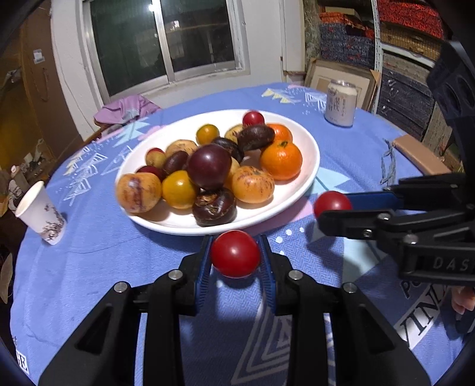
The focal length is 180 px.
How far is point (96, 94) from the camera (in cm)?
88.3
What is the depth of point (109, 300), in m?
0.054
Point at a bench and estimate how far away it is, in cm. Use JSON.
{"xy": [89, 267], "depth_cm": 14.7}
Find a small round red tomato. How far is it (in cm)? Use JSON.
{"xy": [235, 253], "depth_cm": 9.9}
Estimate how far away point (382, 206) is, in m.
0.103
